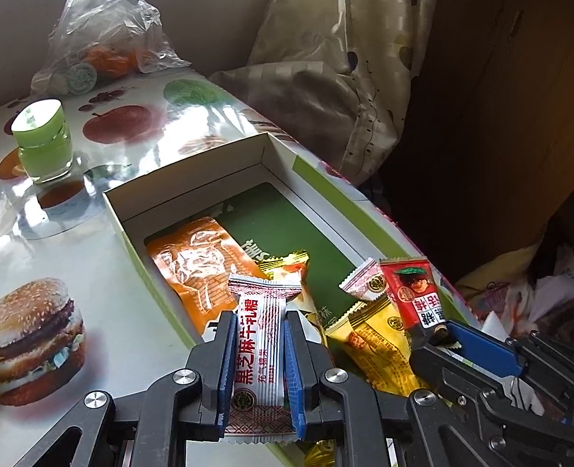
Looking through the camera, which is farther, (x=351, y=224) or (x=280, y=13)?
(x=280, y=13)

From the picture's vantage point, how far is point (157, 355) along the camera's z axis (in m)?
0.147

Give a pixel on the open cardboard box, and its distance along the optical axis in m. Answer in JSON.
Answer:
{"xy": [206, 164], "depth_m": 0.219}

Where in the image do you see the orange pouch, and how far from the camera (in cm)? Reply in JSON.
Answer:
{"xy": [197, 259], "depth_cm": 17.8}

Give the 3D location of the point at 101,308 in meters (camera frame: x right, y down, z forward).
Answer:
(-0.116, 0.047, 0.153)

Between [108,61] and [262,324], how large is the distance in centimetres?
42.0

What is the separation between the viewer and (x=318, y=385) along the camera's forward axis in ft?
0.250

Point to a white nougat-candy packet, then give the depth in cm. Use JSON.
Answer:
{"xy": [258, 345], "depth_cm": 10.8}

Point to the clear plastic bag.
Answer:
(107,35)

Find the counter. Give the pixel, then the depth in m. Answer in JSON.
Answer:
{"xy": [78, 230], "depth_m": 0.181}

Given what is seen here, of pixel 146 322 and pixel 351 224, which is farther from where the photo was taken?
pixel 351 224

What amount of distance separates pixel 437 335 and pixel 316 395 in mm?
96

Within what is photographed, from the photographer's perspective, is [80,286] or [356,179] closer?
[80,286]

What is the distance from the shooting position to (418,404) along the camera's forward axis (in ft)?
0.209

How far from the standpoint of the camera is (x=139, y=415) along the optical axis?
56 millimetres

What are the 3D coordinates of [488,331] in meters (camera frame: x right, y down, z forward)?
(0.177, 0.080, 0.198)

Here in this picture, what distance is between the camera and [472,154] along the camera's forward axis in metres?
0.706

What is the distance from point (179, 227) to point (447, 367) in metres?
0.191

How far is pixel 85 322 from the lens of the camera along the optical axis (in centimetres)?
14.4

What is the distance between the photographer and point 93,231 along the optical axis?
0.184 metres

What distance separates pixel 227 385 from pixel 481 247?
37.54 inches

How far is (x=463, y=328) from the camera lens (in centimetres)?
13.9
